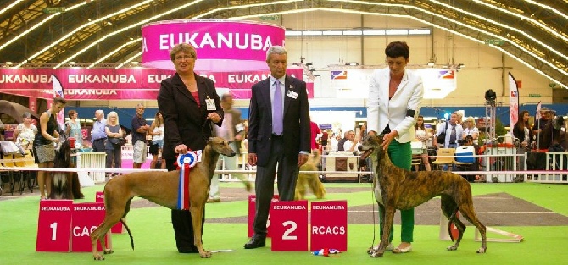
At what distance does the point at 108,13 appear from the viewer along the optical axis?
30.0 metres

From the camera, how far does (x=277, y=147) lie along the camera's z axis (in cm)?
573

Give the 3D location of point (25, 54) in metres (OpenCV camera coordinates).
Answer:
(-11.23, -3.39, 31.98)

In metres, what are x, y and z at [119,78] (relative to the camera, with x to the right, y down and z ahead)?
(-4.49, -1.48, 20.03)

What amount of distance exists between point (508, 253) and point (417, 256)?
0.72m

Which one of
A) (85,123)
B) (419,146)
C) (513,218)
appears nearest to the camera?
(513,218)

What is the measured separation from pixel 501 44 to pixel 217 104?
32280mm

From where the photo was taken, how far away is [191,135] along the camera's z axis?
552cm

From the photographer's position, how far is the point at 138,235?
22.2 feet

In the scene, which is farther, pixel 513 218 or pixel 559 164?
pixel 559 164

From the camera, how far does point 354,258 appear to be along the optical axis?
5.19 meters

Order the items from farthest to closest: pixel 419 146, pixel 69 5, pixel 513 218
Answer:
pixel 69 5
pixel 419 146
pixel 513 218

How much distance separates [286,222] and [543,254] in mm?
1911

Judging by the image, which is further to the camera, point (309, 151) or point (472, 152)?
point (472, 152)

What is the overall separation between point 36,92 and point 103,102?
61.9 feet

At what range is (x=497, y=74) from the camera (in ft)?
125

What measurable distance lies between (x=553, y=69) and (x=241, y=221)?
33.9 m

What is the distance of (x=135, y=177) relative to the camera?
513 cm

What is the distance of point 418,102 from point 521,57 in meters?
34.5

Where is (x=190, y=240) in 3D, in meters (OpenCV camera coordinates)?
(-0.70, 0.82, 5.52)

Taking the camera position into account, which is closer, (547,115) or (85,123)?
(547,115)

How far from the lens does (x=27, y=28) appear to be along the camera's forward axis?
28609mm

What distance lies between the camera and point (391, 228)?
534 centimetres
